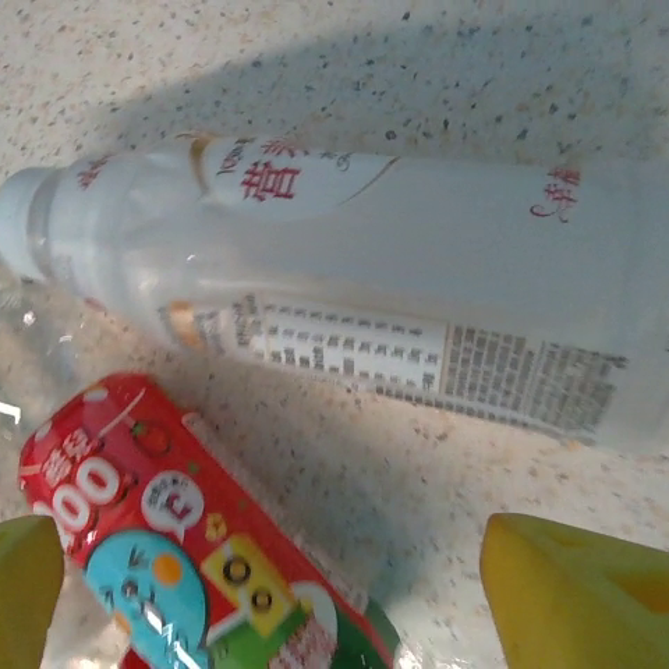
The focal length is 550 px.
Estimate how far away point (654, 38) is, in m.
0.157
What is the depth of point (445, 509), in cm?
17.8
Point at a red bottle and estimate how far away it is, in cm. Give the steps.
Location: (177, 544)
Edges: (127, 635), (260, 504)
Span in the image = sqrt((260 - 127)^2 + (635 - 504)^2) = 187 px
Physical span ≈ 5.2 cm
Depth = focal length * physical span / span in the image = 550 * 5.2 / 187 = 15.3 cm
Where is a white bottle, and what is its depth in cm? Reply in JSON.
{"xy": [372, 321], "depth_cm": 12.6}
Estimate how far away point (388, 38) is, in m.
0.184
